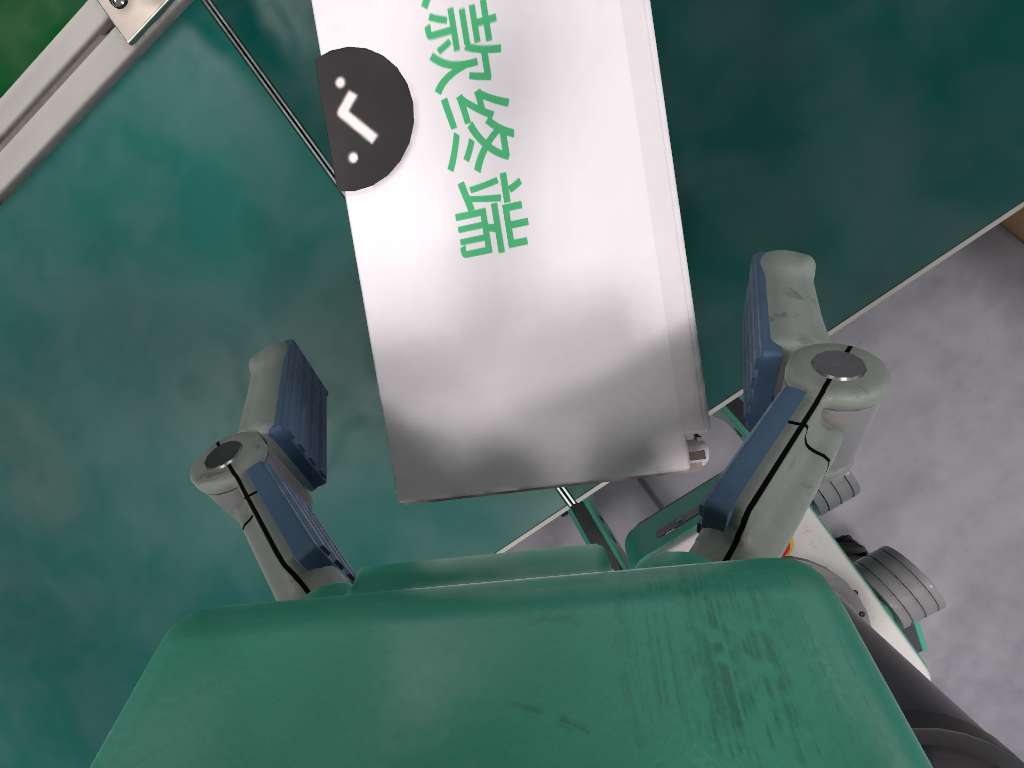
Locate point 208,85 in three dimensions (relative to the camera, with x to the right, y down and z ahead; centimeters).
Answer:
(-15.6, -15.3, 22.2)

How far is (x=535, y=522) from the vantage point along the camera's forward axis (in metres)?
0.212

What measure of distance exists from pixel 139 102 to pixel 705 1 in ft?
0.932

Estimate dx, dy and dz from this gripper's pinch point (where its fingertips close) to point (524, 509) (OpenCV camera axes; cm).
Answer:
(0.6, 7.7, 8.6)

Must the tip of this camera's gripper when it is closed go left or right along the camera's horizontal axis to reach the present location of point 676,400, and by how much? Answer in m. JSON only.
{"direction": "right", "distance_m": 0.039}

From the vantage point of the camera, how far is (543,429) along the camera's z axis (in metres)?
0.110

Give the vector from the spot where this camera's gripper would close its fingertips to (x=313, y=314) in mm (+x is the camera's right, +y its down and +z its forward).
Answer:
(-102, -20, 96)

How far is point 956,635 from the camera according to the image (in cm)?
87.1

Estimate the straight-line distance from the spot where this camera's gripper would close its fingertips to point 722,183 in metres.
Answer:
0.134

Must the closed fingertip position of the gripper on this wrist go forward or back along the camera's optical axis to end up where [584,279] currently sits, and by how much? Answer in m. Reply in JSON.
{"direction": "back", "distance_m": 0.020}

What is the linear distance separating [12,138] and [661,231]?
14.01 inches

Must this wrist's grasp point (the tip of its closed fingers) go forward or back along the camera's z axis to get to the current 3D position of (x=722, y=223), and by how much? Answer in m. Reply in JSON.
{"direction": "forward", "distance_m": 0.065}

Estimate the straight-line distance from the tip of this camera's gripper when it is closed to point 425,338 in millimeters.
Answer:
27

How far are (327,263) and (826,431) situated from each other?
0.218 m

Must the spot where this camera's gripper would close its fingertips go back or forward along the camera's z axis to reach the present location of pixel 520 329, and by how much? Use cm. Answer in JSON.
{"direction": "back", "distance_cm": 1.7}

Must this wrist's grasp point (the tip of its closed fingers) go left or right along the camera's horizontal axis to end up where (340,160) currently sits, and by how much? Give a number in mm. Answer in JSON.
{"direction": "left", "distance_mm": 45}

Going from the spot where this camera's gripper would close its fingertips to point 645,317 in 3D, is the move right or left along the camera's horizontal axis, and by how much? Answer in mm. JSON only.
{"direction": "right", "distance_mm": 32}

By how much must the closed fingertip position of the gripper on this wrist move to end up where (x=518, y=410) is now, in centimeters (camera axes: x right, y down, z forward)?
(0.1, 2.2, -1.6)

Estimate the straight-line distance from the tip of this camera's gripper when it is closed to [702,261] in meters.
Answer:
0.115

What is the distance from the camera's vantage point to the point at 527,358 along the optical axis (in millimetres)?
109
